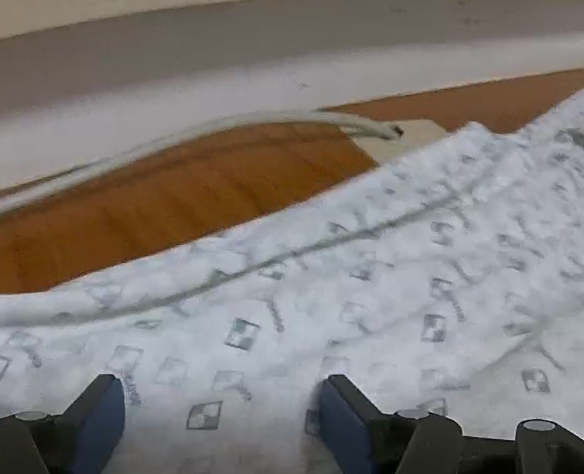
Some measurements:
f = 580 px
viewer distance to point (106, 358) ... 156 millimeters
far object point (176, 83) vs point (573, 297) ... point (176, 83)
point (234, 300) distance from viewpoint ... 182 millimeters
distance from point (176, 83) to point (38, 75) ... 75 millimeters
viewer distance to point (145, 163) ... 286 millimeters
